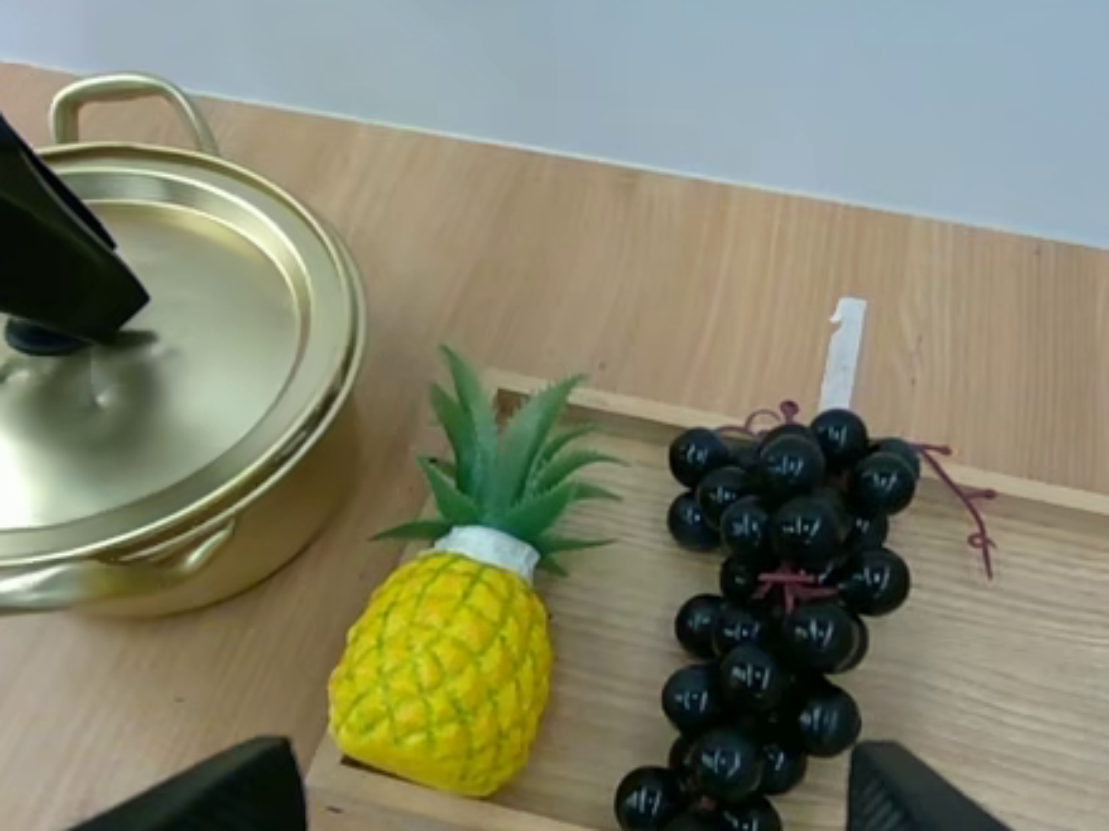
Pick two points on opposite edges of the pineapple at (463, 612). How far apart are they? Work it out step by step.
True span ~ 12.2 cm
Edge pixels: (409, 777), (536, 396)
Apparent span = sqrt((536 - 409)**2 + (777 - 396)**2) = 402 px
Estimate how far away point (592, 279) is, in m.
0.420
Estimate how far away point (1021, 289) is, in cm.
42.2
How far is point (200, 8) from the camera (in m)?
0.434
